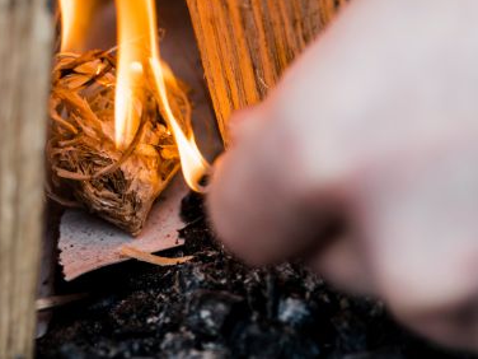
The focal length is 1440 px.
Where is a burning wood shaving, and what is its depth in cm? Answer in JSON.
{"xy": [97, 147], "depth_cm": 28.6}
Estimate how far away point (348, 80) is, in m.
0.198
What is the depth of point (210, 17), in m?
0.259
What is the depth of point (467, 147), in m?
0.193
